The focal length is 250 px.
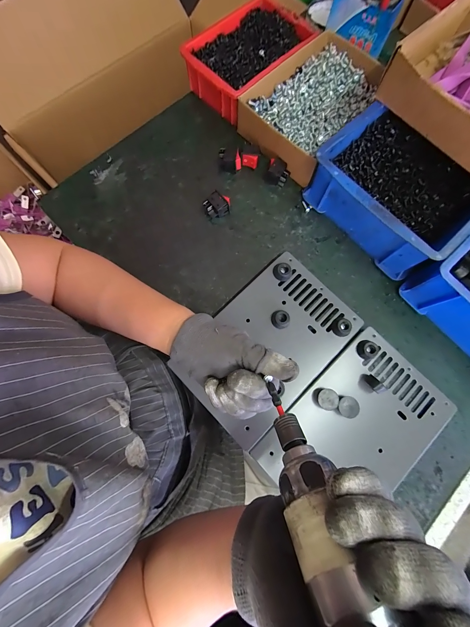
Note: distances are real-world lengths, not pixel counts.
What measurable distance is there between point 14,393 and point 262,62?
0.541 meters

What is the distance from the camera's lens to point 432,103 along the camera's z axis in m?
0.306

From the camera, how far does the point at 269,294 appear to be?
35.5cm

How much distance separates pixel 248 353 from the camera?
0.740 ft

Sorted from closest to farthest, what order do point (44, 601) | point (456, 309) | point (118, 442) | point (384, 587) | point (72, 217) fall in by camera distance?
point (384, 587) < point (44, 601) < point (118, 442) < point (456, 309) < point (72, 217)

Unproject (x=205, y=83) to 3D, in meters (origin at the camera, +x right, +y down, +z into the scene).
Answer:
(-0.048, -0.365, 0.404)

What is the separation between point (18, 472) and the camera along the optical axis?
6.57 inches

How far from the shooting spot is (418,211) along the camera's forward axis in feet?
1.230

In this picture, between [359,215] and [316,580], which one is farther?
[359,215]

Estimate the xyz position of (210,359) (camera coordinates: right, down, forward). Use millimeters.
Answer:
(-23, 43, 237)

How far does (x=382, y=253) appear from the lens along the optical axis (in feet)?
1.178

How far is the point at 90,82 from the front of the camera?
60.3 centimetres

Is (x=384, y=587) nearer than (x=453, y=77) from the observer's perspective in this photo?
Yes

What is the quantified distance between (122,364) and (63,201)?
269mm

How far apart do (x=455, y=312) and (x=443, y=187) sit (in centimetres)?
19.5

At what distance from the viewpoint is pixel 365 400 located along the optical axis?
32.4 cm

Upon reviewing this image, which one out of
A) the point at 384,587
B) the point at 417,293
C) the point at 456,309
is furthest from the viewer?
the point at 417,293

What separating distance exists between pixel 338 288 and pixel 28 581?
0.407 metres

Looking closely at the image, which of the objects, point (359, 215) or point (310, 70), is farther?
point (310, 70)

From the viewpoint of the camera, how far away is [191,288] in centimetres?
37.0

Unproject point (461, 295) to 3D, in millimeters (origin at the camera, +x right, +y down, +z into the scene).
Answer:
(261, -21, 293)

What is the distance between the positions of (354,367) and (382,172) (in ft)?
0.970

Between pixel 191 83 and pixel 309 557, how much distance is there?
1.986 feet
